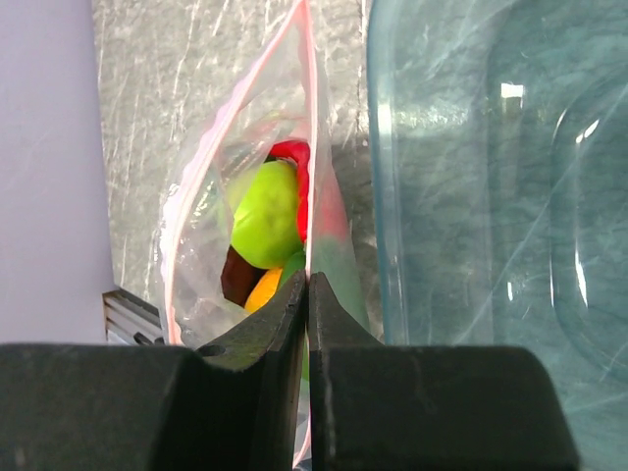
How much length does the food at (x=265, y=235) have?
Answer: 76mm
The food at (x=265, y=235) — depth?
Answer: 274mm
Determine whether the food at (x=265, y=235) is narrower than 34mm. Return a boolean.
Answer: false
